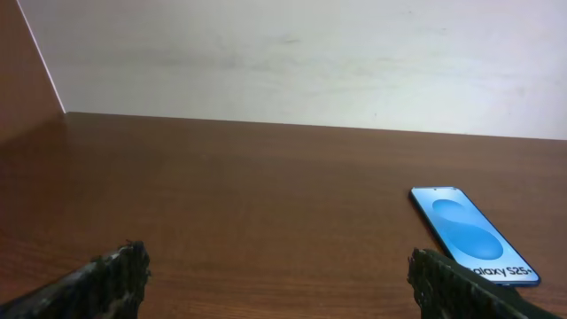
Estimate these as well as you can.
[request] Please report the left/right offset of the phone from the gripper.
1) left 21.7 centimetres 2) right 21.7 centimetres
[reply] 2
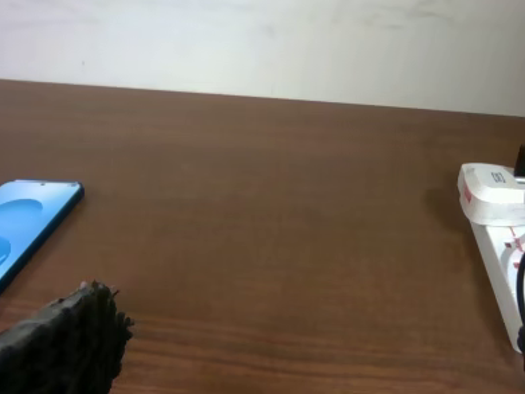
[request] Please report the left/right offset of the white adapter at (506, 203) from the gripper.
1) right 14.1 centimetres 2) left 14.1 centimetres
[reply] 1
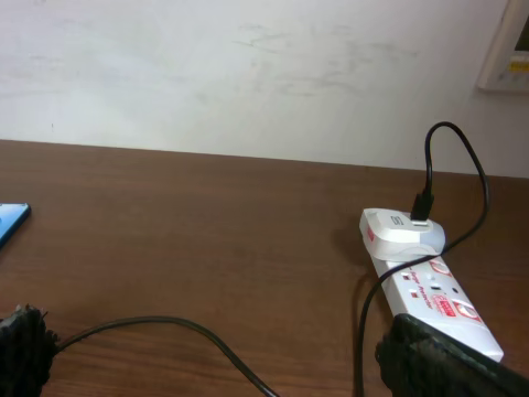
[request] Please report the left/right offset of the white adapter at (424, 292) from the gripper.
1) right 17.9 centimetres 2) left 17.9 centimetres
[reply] 1
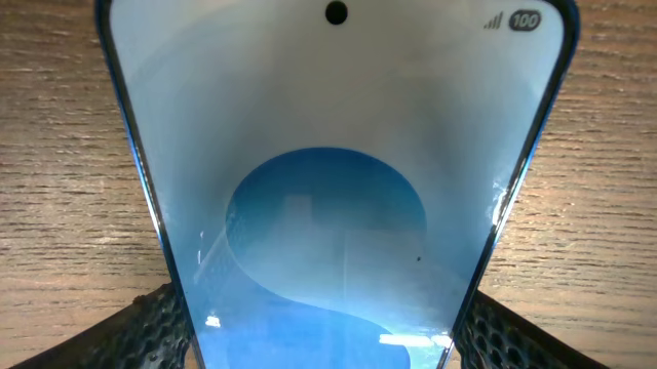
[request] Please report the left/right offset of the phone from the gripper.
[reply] Right 0.2 centimetres.
